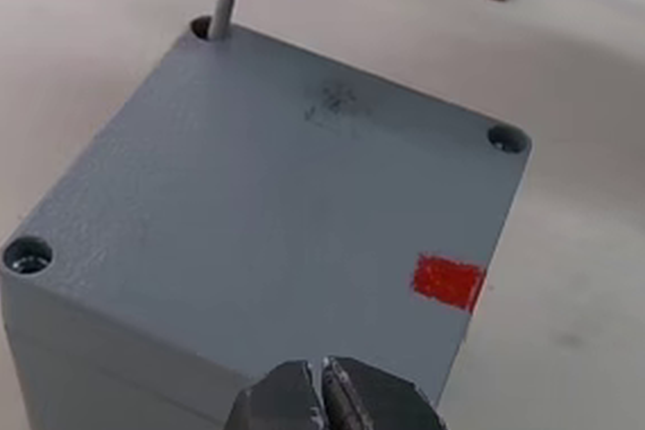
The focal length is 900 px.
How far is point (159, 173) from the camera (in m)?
0.156
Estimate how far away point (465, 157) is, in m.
0.166
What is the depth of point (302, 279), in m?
0.145
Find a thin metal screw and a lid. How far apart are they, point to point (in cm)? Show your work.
Thin metal screw: at (222, 3), depth: about 17.3 cm
Lid: at (279, 209), depth: about 15.4 cm
Offset in the image plane: about 4.3 cm
Depth offset = 17.3 - 15.4 = 1.9 cm
Distance = sqrt(offset in the image plane^2 + depth offset^2) = sqrt(4.3^2 + 1.9^2) = 4.7 cm
